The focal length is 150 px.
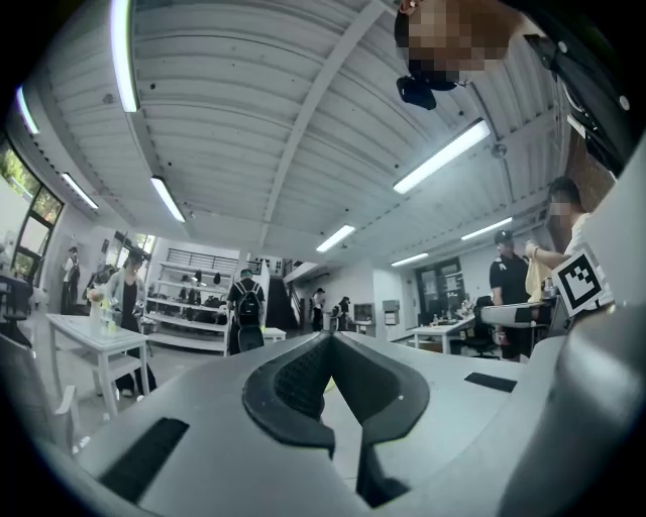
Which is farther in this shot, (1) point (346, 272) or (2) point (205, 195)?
(1) point (346, 272)

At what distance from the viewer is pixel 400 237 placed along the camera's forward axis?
3736mm

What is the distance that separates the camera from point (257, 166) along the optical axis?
5.718 feet

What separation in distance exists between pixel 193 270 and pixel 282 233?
223.9 centimetres

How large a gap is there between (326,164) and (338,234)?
4.115ft

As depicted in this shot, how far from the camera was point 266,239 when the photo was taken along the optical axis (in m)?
3.83

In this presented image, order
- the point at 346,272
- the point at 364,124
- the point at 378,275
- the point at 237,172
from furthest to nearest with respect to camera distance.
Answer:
the point at 346,272, the point at 378,275, the point at 237,172, the point at 364,124

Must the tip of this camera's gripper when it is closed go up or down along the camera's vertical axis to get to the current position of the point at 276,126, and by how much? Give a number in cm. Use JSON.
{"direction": "up", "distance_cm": 141.9}

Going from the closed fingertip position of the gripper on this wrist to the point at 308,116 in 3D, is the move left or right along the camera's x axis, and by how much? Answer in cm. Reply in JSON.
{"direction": "left", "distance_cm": 17.6}

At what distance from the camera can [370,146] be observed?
151.6 cm

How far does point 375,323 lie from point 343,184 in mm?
3761

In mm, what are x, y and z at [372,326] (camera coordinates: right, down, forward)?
(1300, 1995, 4022)

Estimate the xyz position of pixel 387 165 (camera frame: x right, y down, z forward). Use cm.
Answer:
(78.4, -120.1, 175.0)

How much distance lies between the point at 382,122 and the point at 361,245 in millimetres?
3204

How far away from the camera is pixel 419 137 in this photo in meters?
1.32

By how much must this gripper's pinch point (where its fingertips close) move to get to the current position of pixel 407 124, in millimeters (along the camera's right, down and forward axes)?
(837, -1450, 1089)

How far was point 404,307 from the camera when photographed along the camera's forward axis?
15.918ft

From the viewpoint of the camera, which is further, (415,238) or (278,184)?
(415,238)

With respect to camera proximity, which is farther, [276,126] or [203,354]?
[203,354]

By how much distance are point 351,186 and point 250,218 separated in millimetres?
2033

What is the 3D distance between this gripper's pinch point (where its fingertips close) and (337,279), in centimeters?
563.8

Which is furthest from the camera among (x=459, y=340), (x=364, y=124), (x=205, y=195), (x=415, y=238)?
(x=415, y=238)

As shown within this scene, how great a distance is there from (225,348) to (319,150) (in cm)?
396.8

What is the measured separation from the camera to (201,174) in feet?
5.54

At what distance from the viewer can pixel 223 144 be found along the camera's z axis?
4.459 feet

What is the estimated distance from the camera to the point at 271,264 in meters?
7.20

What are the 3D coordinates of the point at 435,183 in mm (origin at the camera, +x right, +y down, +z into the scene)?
(1671, -1135, 1932)
